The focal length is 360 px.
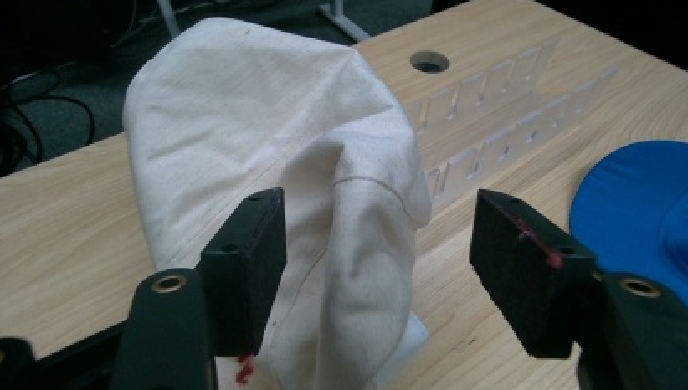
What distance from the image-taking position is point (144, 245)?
0.317 meters

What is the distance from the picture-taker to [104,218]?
335 millimetres

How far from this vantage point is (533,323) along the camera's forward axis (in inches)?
3.03

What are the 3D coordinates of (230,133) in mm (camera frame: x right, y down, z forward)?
(-78, -42, 249)

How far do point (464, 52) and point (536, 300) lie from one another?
0.584 metres

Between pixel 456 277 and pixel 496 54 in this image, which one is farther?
pixel 496 54

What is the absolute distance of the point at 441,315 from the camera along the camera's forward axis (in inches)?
11.21

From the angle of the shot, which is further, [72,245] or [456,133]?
[456,133]

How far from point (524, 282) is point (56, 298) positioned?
341 mm

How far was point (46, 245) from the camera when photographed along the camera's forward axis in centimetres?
31.4

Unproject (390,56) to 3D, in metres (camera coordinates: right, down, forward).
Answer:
(0.071, -0.209, 0.547)

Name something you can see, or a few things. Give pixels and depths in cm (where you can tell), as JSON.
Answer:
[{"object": "clear plastic slotted rack", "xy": [501, 112]}, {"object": "cream-white cotton cap", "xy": [261, 118], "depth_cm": 25.2}]

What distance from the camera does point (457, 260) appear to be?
1.053 feet

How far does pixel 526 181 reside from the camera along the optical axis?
0.396m

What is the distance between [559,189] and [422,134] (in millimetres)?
161

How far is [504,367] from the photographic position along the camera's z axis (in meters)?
0.262

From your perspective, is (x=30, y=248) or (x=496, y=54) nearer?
(x=30, y=248)

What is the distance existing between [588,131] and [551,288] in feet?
1.647
